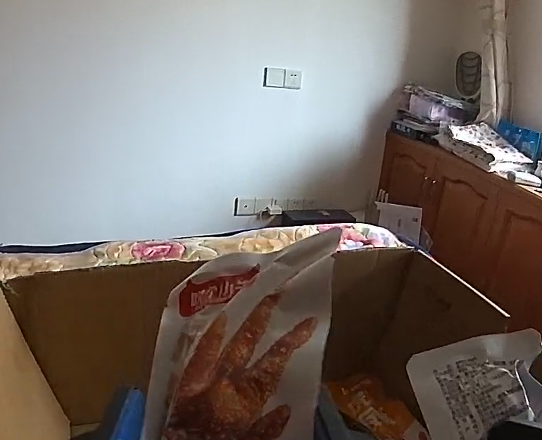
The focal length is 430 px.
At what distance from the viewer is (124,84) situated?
1599 millimetres

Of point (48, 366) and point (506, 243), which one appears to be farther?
point (506, 243)

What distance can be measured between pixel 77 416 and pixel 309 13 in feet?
6.037

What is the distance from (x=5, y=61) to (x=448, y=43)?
2.059 metres

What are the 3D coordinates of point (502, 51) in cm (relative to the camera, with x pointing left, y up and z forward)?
(-104.7, 78.7, 165.0)

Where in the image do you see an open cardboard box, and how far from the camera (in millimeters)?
(85, 291), 236 millimeters

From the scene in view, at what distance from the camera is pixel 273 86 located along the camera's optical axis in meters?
1.820

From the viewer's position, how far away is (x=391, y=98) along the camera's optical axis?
6.666ft

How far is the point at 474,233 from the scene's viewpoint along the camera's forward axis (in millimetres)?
1592

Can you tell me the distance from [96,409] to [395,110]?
6.782 feet

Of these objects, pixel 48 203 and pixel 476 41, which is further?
pixel 476 41

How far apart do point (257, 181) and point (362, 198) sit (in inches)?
22.96

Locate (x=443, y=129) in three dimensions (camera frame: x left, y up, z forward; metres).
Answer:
(-0.731, 0.399, 1.707)

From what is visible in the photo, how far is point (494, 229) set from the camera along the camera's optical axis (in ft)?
4.910

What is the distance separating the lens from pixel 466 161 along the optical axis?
5.315 ft

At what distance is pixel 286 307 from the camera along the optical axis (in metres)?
0.123

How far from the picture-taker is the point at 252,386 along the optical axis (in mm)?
106

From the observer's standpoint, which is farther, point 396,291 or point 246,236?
point 246,236
